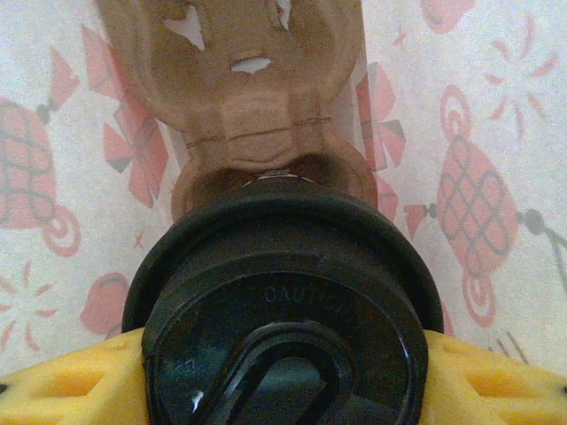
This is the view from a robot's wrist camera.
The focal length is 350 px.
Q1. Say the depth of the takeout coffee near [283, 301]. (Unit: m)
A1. 0.074

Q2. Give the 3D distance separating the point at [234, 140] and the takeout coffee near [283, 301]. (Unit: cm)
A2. 10.7

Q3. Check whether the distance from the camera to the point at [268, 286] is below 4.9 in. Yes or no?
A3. Yes

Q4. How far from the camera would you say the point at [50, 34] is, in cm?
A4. 11.1

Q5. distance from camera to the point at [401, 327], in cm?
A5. 7.5

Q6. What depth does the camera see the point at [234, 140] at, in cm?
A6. 16.4

